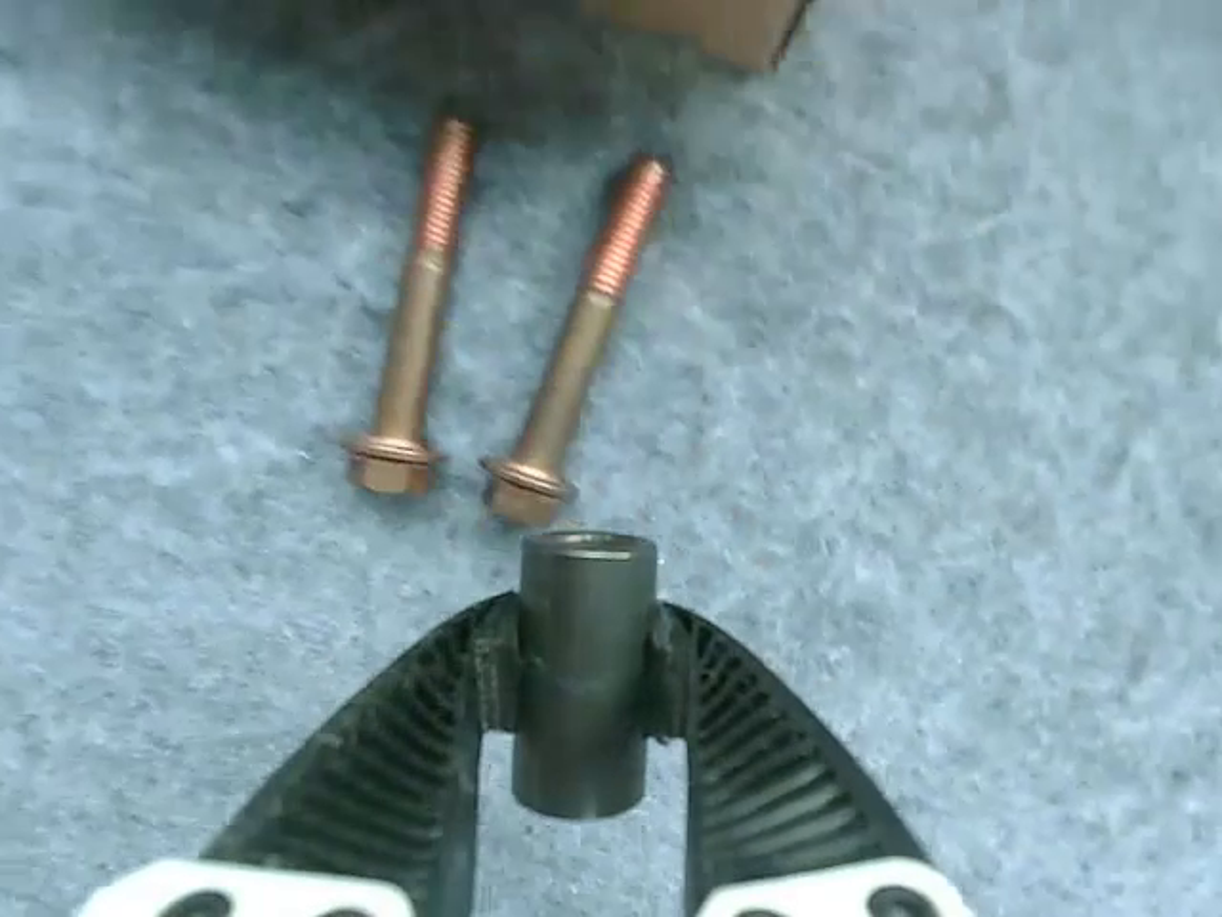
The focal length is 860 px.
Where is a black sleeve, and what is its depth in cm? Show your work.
Pixel: (589, 572)
Opposite edges: (577, 818), (595, 532)
Apparent size = sqrt((595 - 577)^2 + (818 - 532)^2) = 287 px
Real size ≈ 3.8 cm
Distance = focal length * real size / apparent size = 860 * 3.8 / 287 = 11.4 cm
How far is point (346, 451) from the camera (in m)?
0.181
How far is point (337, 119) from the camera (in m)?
0.175
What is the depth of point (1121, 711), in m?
0.186
